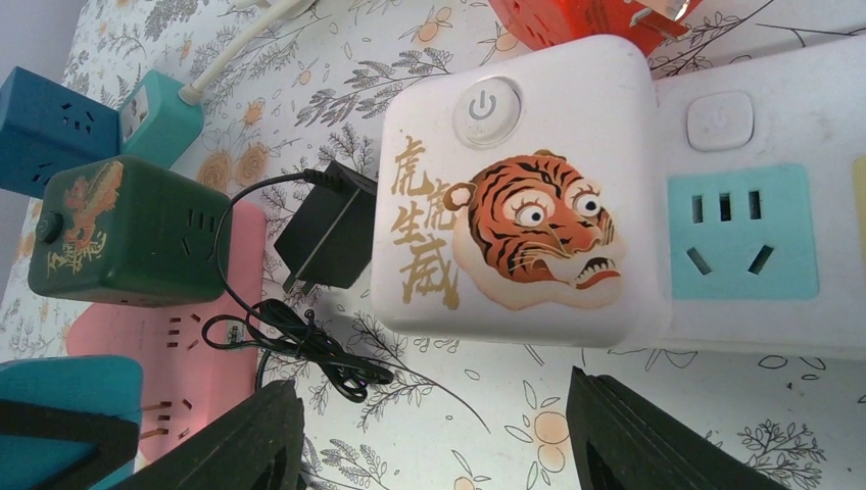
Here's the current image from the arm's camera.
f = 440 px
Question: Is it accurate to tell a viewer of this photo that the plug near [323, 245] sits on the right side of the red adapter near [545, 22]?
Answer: no

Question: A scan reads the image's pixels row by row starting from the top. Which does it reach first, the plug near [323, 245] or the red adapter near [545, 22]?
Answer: the red adapter

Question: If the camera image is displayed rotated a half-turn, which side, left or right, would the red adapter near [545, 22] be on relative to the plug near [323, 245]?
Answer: left

